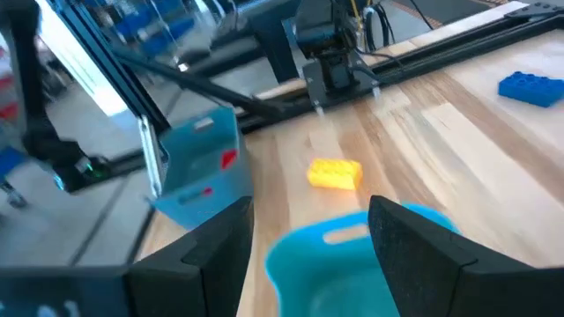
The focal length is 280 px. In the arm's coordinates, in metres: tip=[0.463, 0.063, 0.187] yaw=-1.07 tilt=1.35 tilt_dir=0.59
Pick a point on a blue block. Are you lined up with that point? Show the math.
Blue block: at (535, 89)
Where the gripper would land if lowered straight down: below the image
Gap right in the image ≈ 0.269 m
Gap up in the image ≈ 0.270 m
Image right, in the arm's axes = (cos(yaw), sin(yaw)) = (cos(-1.07), sin(-1.07)) = (0.480, -0.877)
Image up, in the arm's axes = (-sin(yaw), cos(yaw)) = (0.877, 0.480)
Move = gap right · image right + gap up · image up = 0.269 · (0.480, -0.877) + 0.270 · (0.877, 0.480) = (0.366, -0.106) m
New position = tip + move = (0.463, 0.063) + (0.366, -0.106) = (0.829, -0.043) m
Distance to move = √(0.366² + (-0.106)²) = 0.381 m
Lined up (within 0.02 m)? 0.381 ≥ 0.02, so no
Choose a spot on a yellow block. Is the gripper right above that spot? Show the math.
Yellow block: at (331, 173)
Where the gripper would land if lowered straight down: below the image
Gap right in the image ≈ -0.007 m
Gap up in the image ≈ 0.217 m
Image right, in the arm's axes = (cos(yaw), sin(yaw)) = (cos(-1.07), sin(-1.07)) = (0.480, -0.877)
Image up, in the arm's axes = (-sin(yaw), cos(yaw)) = (0.877, 0.480)
Move = gap right · image right + gap up · image up = -0.007 · (0.480, -0.877) + 0.217 · (0.877, 0.480) = (0.187, 0.110) m
New position = tip + move = (0.463, 0.063) + (0.187, 0.110) = (0.650, 0.173) m
Distance to move = √(0.187² + 0.110²) = 0.217 m
Lined up (within 0.02 m)? 0.217 ≥ 0.02, so no
